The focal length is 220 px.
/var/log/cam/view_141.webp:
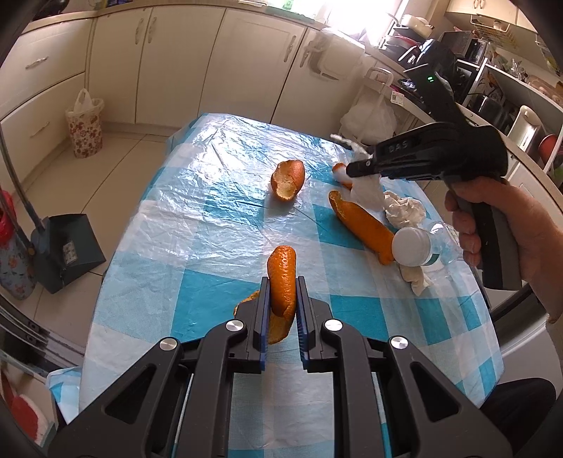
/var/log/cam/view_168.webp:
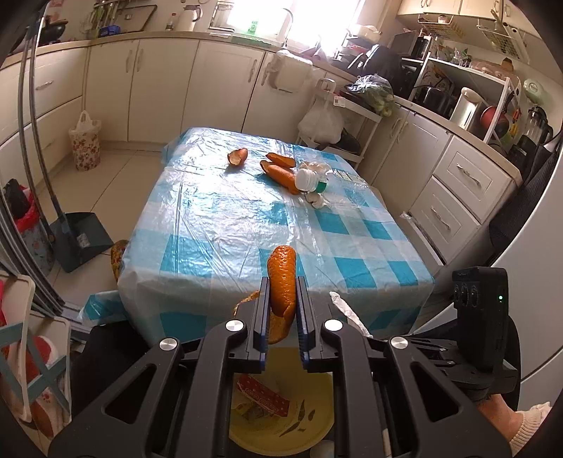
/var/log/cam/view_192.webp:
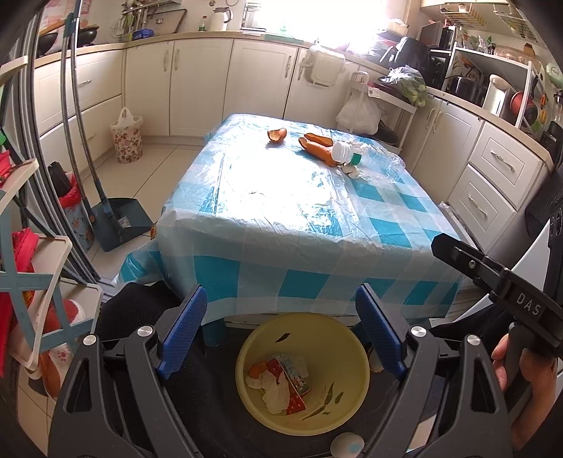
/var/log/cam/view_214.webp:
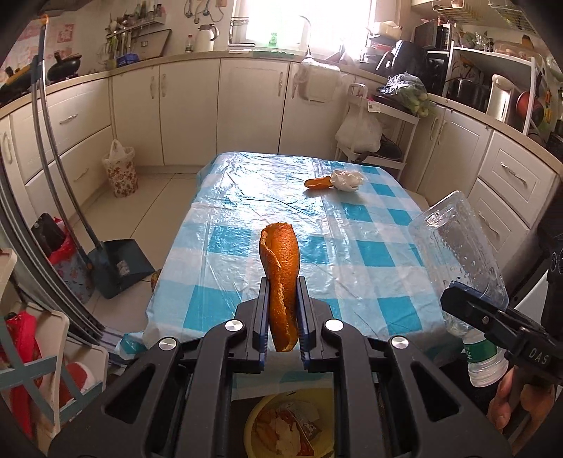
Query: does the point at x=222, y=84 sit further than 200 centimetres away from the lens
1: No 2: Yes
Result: 1: No
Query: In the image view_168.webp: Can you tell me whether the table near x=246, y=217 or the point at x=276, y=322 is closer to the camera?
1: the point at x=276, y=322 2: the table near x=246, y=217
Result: 1: the point at x=276, y=322
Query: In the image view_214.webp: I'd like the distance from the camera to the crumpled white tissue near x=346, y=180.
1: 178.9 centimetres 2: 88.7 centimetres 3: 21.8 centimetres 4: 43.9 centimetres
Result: 4: 43.9 centimetres
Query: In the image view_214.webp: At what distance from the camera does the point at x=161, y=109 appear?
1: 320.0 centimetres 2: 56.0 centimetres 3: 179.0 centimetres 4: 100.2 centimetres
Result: 4: 100.2 centimetres
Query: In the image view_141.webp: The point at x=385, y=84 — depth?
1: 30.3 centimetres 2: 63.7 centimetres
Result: 2: 63.7 centimetres
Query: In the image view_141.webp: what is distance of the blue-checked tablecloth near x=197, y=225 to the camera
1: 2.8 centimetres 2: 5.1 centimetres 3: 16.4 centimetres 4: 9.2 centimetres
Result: 3: 16.4 centimetres
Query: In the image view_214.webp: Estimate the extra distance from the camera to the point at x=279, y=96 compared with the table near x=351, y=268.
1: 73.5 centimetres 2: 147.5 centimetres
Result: 1: 73.5 centimetres
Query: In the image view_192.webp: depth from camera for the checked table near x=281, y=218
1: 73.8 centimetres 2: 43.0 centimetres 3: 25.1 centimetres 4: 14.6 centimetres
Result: 3: 25.1 centimetres
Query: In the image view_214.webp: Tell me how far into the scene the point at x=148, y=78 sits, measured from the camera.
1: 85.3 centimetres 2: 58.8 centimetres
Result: 1: 85.3 centimetres
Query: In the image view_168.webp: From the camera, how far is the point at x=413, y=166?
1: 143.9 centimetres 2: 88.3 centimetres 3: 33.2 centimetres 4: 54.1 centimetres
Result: 2: 88.3 centimetres
